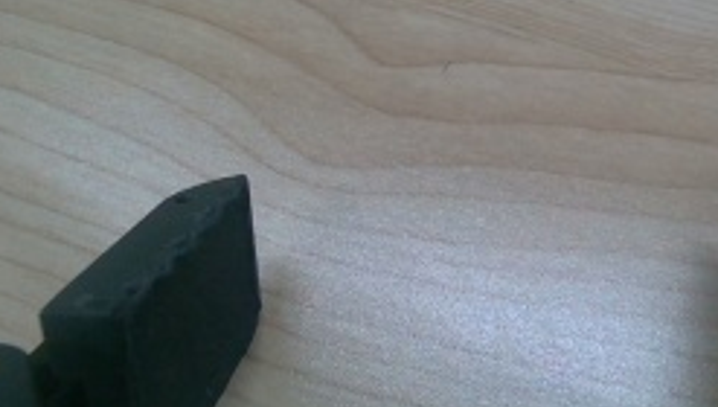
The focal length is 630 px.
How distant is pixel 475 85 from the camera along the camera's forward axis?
0.125 metres

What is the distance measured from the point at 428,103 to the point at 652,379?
2.56 inches

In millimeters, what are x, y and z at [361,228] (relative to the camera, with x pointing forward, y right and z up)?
(116, 1, -4)

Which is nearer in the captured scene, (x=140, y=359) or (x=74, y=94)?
(x=140, y=359)

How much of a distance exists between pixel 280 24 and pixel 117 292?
8.4cm

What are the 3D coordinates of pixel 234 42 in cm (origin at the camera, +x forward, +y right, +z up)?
(13.6, -2.6, 3.4)

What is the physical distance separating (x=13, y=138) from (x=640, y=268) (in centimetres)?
12.2

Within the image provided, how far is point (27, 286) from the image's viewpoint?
120 millimetres

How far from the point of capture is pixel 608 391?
0.099m

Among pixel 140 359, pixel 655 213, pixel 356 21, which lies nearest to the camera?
pixel 140 359

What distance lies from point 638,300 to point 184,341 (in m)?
0.073

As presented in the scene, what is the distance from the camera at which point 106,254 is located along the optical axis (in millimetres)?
74

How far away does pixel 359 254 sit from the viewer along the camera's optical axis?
11.4cm

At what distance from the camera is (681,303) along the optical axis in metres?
0.103

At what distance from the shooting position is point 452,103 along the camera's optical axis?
12.4 centimetres

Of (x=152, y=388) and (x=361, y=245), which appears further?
(x=361, y=245)

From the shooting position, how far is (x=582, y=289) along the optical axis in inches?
4.19

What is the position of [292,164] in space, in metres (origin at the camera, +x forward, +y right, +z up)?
(0.123, -0.012, 0.008)

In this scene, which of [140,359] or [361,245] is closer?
[140,359]

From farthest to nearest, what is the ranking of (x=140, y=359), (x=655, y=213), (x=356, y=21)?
1. (x=356, y=21)
2. (x=655, y=213)
3. (x=140, y=359)

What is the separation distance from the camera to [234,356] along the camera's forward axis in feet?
0.289

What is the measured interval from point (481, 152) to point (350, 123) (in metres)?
0.026

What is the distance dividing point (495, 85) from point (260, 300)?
2.39 inches
